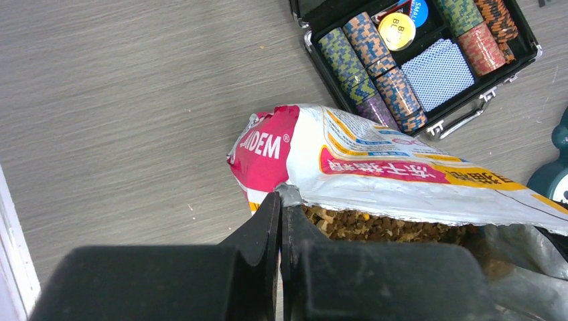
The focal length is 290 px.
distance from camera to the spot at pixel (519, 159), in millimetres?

474 millimetres.

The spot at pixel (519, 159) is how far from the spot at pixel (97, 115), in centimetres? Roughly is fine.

67 centimetres.

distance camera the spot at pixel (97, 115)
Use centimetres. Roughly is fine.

42 centimetres.

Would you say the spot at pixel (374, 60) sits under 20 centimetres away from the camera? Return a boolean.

False

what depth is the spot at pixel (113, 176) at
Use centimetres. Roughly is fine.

42 centimetres.

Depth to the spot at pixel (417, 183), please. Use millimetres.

172 millimetres.

